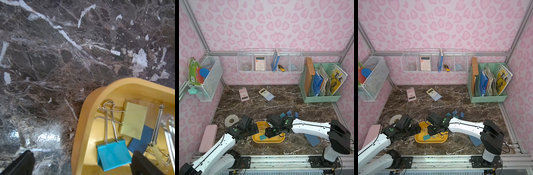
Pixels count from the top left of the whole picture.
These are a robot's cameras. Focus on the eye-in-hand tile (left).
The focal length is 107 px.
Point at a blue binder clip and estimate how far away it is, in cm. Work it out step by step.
Location: (141, 140)
Endpoints: (135, 150), (149, 127)
Size in pixels = √((149 − 135)² + (150 − 127)²) = 27 px
Actual size ≈ 4.5 cm
Depth = focal length × actual size / size in pixels = 107 × 4.5 / 27 = 17.8 cm
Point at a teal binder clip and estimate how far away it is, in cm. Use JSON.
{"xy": [114, 154], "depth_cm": 16.5}
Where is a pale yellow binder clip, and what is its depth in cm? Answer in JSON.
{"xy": [133, 120], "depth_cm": 17.1}
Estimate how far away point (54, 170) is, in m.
0.160
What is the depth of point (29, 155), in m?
0.086
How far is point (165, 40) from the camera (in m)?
0.198
